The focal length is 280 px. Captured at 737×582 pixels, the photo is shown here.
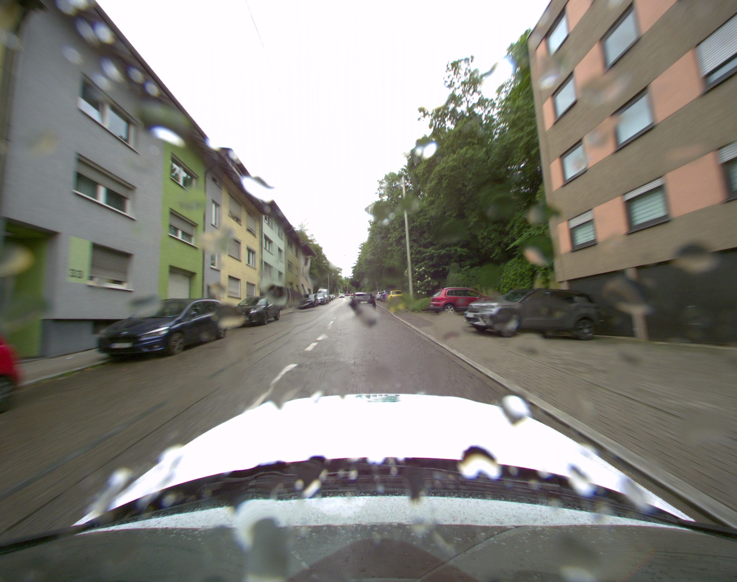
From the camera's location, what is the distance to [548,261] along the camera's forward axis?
581 inches

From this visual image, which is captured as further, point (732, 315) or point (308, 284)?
point (308, 284)

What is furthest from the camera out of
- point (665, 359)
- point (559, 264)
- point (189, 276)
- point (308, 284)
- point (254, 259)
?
point (308, 284)

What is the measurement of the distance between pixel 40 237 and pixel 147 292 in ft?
12.1

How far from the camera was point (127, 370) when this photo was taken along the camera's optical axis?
7092mm

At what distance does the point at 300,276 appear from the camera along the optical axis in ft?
135

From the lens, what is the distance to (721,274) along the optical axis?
6451mm

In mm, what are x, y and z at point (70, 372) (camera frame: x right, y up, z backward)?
(-6984, -1893, -6360)

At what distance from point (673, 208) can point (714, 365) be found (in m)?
4.46

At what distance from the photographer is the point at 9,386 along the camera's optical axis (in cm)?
422

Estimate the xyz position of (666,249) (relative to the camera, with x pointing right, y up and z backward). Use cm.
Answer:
(801, 108, -756)

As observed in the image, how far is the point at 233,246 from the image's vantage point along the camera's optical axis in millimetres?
19454

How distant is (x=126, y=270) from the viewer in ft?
34.2

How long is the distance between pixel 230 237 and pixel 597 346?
66.7 ft

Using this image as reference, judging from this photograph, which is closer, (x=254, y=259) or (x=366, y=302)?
(x=366, y=302)

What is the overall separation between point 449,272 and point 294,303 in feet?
75.7

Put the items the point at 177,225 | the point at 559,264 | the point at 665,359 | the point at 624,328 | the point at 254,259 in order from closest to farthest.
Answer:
the point at 665,359 → the point at 624,328 → the point at 559,264 → the point at 177,225 → the point at 254,259

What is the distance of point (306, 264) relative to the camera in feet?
152

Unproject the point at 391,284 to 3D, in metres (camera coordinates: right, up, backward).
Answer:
(3.40, 0.95, -52.39)

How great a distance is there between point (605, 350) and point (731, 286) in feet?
9.70

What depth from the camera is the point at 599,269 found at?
9.60 metres

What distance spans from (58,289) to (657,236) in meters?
17.0

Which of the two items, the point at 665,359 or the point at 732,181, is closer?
the point at 665,359
